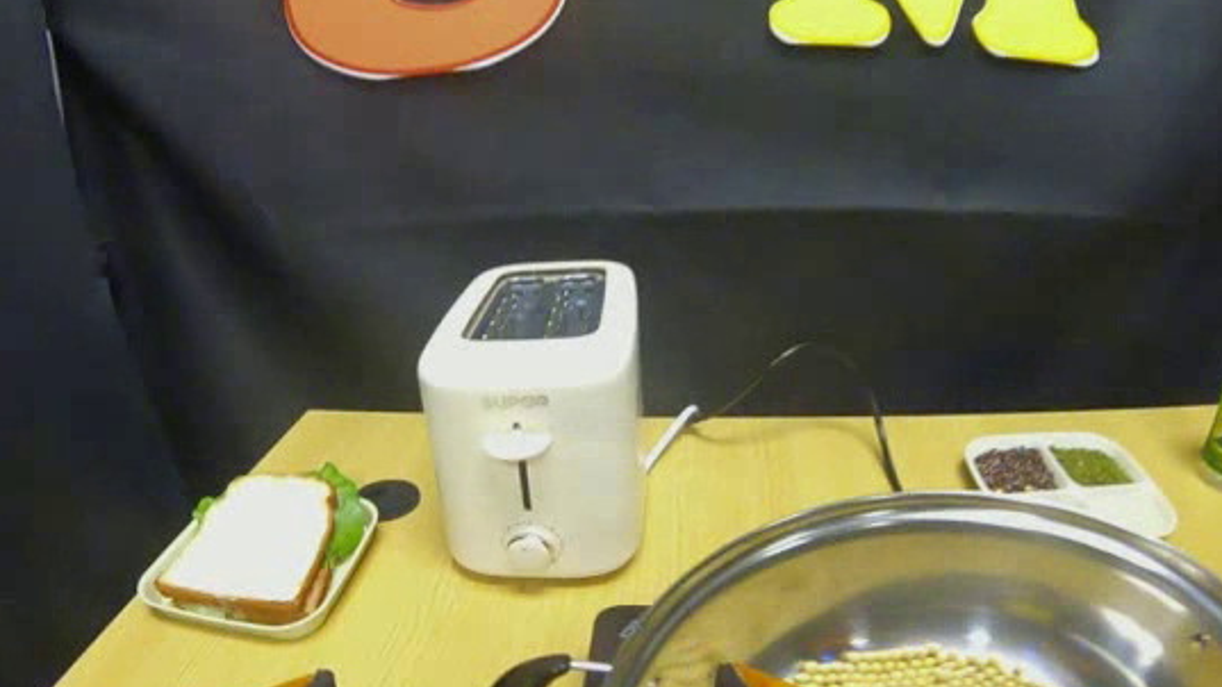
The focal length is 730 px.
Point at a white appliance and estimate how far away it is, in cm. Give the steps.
Location: (529, 353)
Edge pixels: (428, 425), (640, 416)
Apparent span = √((640 − 428)² + (425 − 416)²) = 212 px
Actual span ≈ 11.6 cm
Distance = focal length × actual span ÷ apparent span = 730 × 11.6 ÷ 212 = 39.9 cm
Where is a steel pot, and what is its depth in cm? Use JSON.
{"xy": [1004, 576], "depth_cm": 27.5}
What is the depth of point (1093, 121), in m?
0.52
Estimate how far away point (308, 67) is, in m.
0.59
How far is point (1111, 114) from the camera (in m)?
0.51
